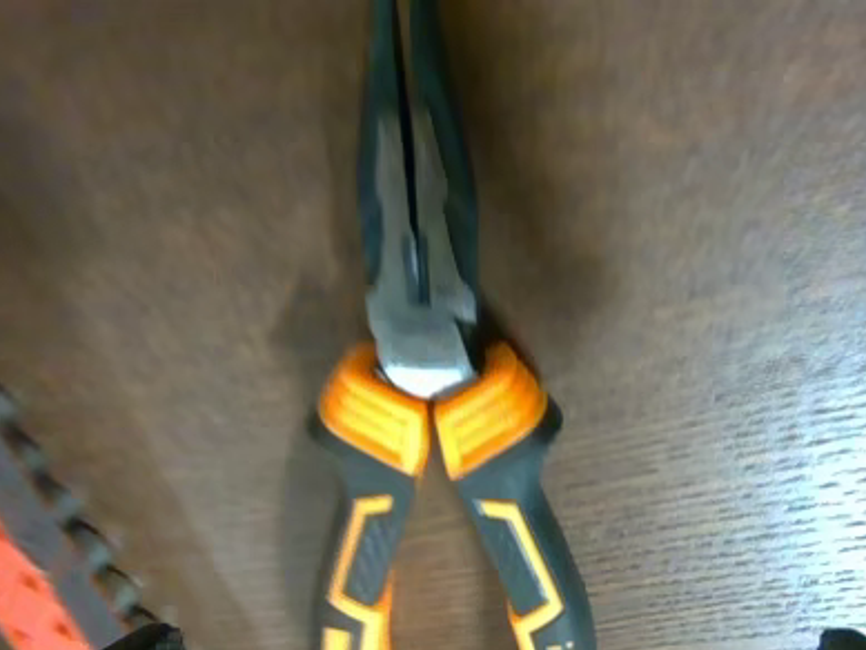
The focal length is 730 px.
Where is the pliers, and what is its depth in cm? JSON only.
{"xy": [421, 379], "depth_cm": 11.7}
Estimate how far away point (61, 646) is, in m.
0.148
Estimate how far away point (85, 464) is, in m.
0.153
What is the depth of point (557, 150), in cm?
11.6
